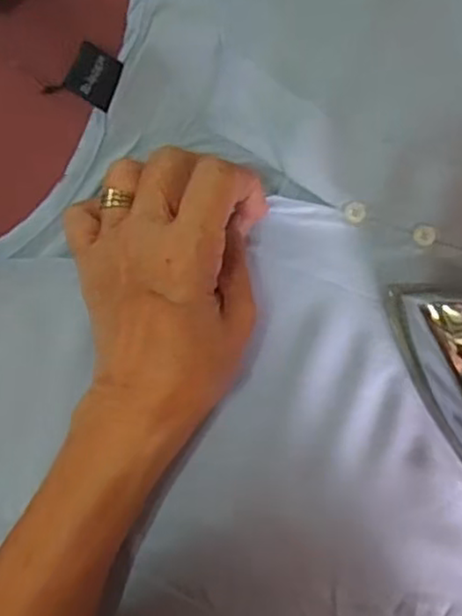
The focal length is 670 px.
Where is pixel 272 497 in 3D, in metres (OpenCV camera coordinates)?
(0.021, 0.096, 0.340)

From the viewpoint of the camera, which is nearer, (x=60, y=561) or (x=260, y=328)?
(x=60, y=561)

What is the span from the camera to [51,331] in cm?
33.9

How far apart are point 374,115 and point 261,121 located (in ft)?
0.183

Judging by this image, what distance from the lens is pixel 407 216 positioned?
0.338 metres

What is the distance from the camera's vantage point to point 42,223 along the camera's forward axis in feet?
1.119

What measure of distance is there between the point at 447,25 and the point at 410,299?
0.137 m

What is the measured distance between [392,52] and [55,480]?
0.854 feet

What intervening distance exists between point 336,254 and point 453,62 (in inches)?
4.37

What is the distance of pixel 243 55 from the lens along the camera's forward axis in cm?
33.6

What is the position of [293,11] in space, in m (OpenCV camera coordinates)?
(0.031, -0.148, 0.333)

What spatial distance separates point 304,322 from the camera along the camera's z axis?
1.121 feet

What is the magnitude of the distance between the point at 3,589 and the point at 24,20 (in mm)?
270

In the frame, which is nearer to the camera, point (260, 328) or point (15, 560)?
point (15, 560)

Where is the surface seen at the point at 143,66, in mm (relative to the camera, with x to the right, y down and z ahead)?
(-44, -121, 335)

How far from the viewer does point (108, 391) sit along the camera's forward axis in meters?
0.293

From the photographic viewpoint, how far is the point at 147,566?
340mm

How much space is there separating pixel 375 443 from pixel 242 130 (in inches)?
6.79

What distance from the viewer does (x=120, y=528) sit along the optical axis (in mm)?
294

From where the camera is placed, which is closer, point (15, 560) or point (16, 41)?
point (15, 560)

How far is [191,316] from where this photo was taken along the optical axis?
28.0cm
